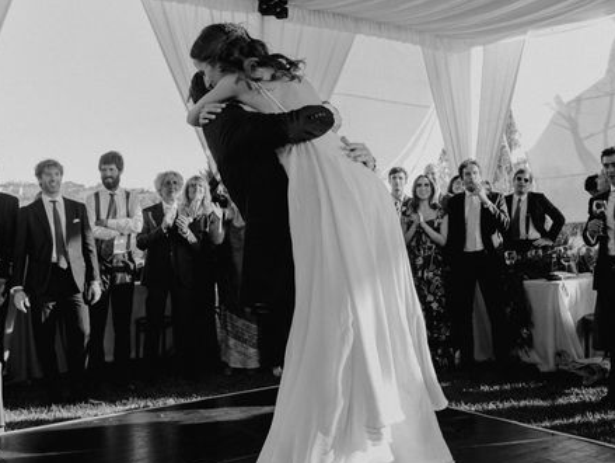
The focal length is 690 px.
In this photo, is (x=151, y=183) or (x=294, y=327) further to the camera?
(x=151, y=183)

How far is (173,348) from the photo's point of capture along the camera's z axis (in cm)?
600

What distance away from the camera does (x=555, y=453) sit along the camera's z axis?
2829 mm

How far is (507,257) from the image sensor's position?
5439 mm

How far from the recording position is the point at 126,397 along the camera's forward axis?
476 centimetres

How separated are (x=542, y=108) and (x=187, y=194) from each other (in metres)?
5.36

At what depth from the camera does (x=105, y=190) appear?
539cm

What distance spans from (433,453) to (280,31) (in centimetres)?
606

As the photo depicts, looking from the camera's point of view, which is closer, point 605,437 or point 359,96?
point 605,437

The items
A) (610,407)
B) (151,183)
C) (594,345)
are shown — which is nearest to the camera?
(610,407)

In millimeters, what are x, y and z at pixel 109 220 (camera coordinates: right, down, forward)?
(-1541, -84, 5355)

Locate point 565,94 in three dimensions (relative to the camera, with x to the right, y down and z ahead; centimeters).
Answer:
(328, -174, 864)

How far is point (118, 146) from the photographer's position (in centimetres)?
611

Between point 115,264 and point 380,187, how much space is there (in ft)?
12.4

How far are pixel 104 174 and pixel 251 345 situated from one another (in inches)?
70.2

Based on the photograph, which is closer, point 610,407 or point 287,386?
point 287,386

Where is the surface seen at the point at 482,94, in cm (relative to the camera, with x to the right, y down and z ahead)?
(234, -183, 909)

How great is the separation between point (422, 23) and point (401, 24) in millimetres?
263

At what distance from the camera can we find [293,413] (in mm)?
1843

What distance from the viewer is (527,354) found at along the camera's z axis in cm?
532

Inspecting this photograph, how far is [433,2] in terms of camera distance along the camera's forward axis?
286 inches

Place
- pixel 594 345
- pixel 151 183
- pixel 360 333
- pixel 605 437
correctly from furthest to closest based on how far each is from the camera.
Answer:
pixel 151 183 → pixel 594 345 → pixel 605 437 → pixel 360 333

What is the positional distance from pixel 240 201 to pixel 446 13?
6.46m
